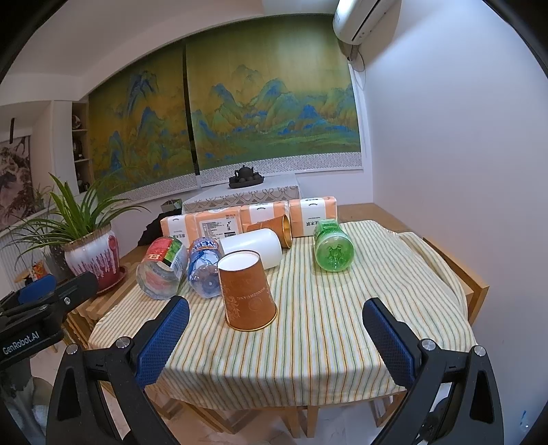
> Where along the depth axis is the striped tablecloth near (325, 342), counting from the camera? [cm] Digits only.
21.2
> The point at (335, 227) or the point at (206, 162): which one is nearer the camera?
point at (335, 227)
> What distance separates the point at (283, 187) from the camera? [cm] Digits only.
113.0
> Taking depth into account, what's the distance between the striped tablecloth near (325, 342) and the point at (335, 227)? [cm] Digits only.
20.9
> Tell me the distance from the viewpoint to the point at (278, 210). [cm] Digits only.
47.6
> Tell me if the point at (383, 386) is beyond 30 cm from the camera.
No.
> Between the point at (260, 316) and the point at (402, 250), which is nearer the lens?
point at (260, 316)
